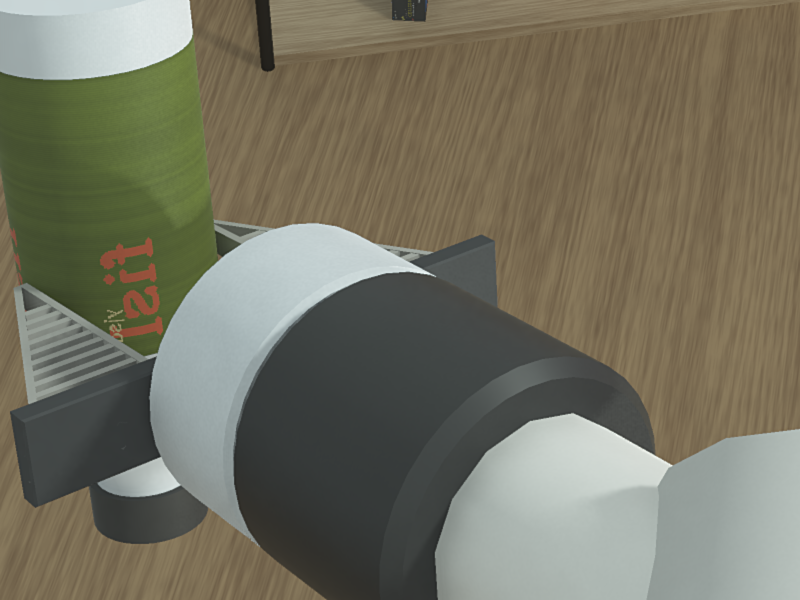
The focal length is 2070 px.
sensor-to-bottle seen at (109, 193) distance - 47 cm
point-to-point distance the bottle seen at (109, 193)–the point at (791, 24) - 184 cm
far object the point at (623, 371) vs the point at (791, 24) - the point at (791, 24)
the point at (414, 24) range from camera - 221 cm
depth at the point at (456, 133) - 213 cm
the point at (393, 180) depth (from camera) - 208 cm
